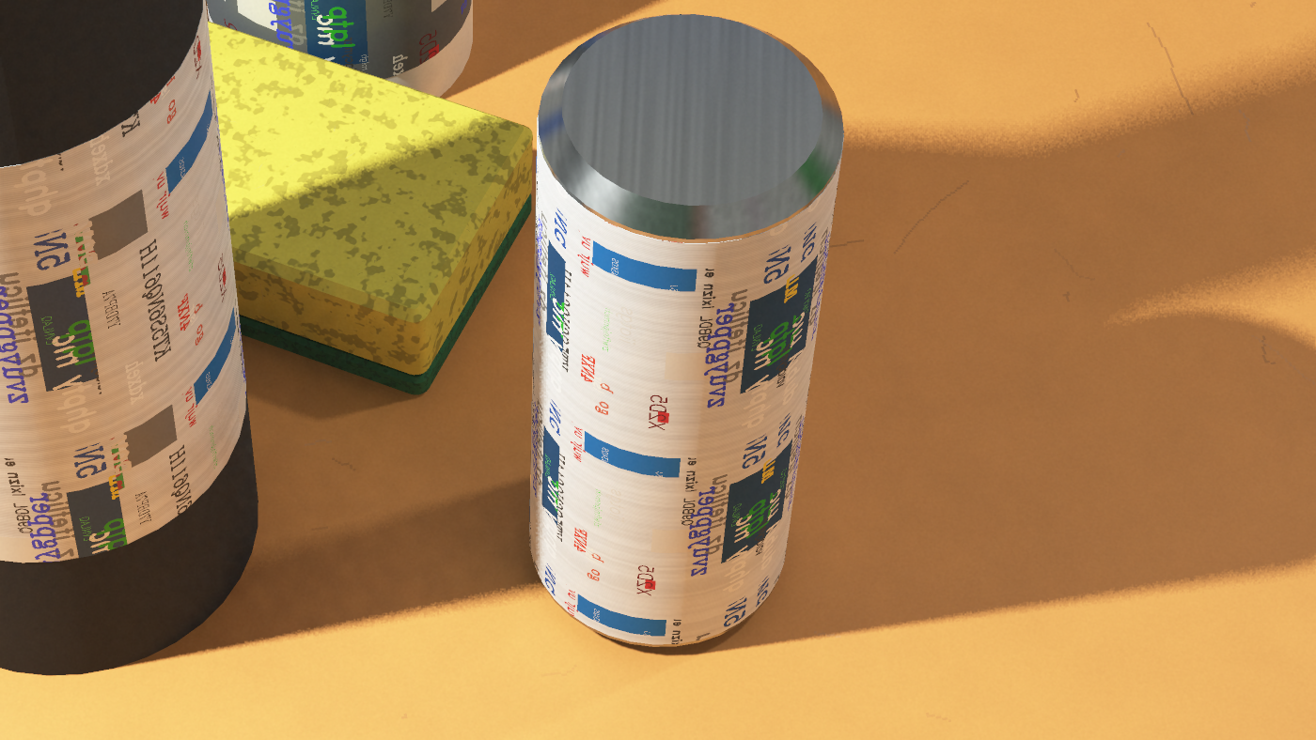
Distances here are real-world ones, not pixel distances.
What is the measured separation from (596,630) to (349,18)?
0.504ft

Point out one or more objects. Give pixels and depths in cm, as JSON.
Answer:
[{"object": "can", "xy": [675, 320], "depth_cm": 50.6}]

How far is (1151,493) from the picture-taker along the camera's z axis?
622 millimetres

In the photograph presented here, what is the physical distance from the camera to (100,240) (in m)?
0.49

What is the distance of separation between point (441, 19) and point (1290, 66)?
0.672 feet

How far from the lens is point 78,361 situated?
508 mm

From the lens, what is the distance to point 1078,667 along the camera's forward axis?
0.59 m

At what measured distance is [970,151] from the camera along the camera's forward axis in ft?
2.23

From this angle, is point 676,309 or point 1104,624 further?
point 1104,624

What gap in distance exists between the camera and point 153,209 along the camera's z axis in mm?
494

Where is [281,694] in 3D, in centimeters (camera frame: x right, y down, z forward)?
(-7.5, 6.5, 58.2)

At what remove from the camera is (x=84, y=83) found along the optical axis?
0.46 meters

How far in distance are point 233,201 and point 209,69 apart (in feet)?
0.41

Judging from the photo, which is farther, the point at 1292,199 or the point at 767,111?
the point at 1292,199

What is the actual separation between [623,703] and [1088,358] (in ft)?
0.45

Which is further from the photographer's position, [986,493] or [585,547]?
[986,493]

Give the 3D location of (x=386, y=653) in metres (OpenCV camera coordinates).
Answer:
(-0.055, 0.057, 0.589)

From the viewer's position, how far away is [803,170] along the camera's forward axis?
1.624 feet
